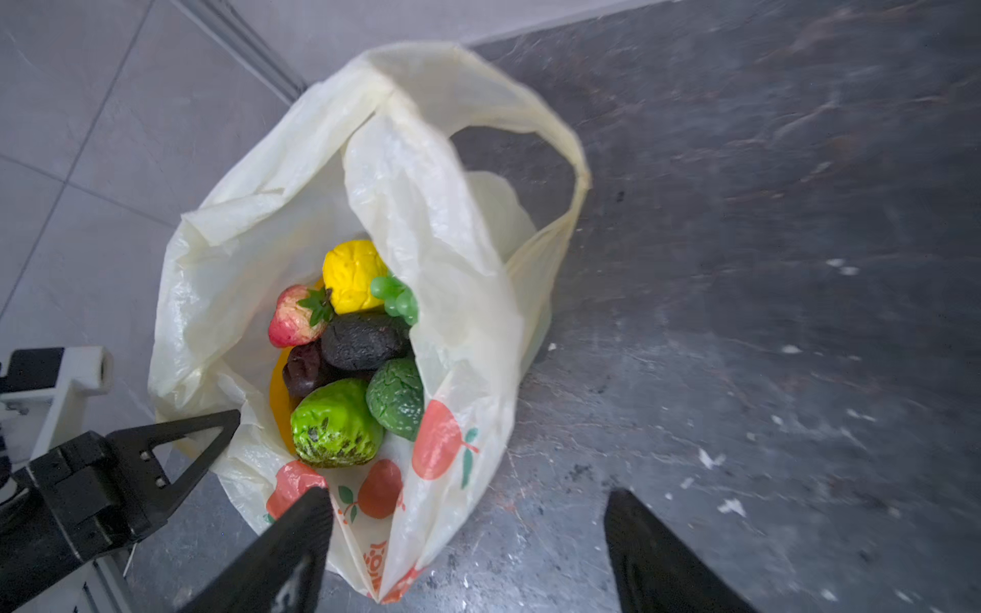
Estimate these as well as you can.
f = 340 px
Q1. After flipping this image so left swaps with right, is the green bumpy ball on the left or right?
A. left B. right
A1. B.

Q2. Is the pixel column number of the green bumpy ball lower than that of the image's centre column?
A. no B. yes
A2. B.

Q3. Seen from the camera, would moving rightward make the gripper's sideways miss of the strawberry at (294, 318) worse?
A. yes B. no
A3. A.

